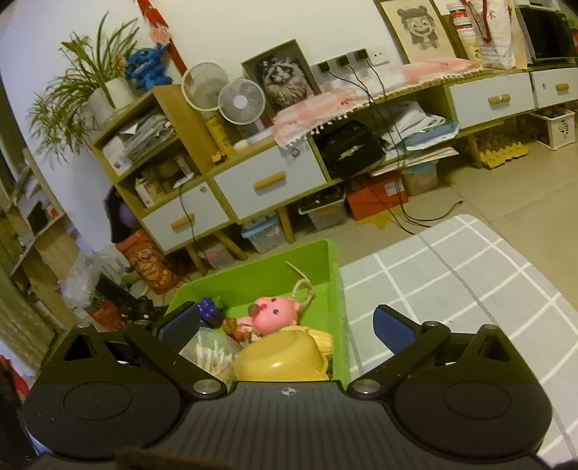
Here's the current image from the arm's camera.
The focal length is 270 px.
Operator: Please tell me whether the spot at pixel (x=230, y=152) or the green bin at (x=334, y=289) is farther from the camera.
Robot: It would be the spot at pixel (x=230, y=152).
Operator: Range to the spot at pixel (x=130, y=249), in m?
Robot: I'd say 1.149 m.
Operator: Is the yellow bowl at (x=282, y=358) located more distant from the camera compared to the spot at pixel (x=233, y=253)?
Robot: No.
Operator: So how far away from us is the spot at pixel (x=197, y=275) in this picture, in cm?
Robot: Approximately 123.6 cm.
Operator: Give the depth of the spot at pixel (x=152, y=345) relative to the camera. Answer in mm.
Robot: The spot at pixel (x=152, y=345) sits about 72 mm away.
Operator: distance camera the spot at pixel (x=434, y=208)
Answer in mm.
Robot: That's 858 mm.
